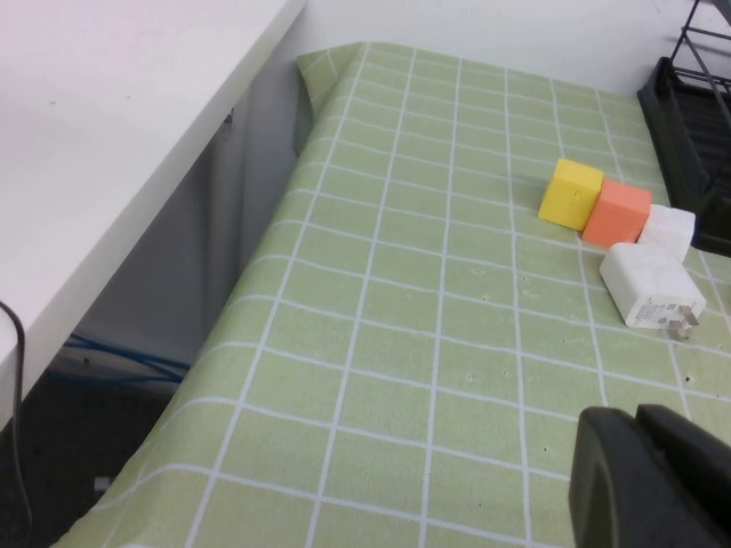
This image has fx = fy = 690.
Prompt: Depth to the point at (335, 338), please.
A: 78 centimeters
B: 39 centimeters
Response: B: 39 centimeters

Prompt: In this picture, how far from the camera is the point at (337, 81)?
A: 66 centimeters
B: 140 centimeters
Response: A: 66 centimeters

Prompt: Estimate the distance between the camera and the point at (484, 144).
A: 194 centimeters
B: 107 centimeters
C: 59 centimeters
D: 351 centimeters
Response: C: 59 centimeters

Prompt: depth of the point at (712, 26)
A: 125 centimeters
B: 68 centimeters
C: 37 centimeters
D: 231 centimeters
Response: B: 68 centimeters

Prompt: Please estimate how far the point at (516, 122) lies from the point at (417, 77).
A: 19 centimeters
B: 11 centimeters
C: 31 centimeters
Response: B: 11 centimeters

